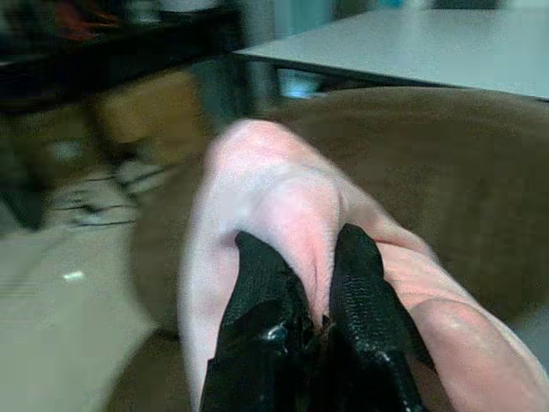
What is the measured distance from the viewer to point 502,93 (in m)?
0.518

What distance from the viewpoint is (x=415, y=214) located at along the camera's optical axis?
0.500 m

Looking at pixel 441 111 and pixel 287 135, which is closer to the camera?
pixel 287 135

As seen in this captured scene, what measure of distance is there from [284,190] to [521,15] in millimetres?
1160

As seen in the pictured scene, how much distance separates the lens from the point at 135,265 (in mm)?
557

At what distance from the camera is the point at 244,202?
9.2 centimetres

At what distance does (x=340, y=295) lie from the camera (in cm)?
6.4

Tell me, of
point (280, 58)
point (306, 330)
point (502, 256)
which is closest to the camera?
point (306, 330)

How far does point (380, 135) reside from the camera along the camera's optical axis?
526mm

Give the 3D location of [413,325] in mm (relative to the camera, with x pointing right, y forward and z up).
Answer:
(24, 63, -22)

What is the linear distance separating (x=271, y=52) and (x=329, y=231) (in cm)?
88.3

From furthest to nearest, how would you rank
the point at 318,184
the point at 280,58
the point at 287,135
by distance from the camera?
the point at 280,58
the point at 287,135
the point at 318,184

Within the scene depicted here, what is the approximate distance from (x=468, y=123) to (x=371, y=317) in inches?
19.78

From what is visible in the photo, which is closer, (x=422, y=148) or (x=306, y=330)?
(x=306, y=330)

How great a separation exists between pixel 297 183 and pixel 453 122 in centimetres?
48.4

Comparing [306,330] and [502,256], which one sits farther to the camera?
[502,256]

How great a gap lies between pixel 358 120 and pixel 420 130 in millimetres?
93

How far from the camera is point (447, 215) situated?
479 millimetres

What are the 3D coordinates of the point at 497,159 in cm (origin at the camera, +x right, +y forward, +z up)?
(28.4, 45.1, 5.7)

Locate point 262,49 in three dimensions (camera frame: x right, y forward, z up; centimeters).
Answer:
(-3.5, 89.9, 39.6)

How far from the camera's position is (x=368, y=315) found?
0.060 m

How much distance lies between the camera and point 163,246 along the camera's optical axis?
1.797 ft
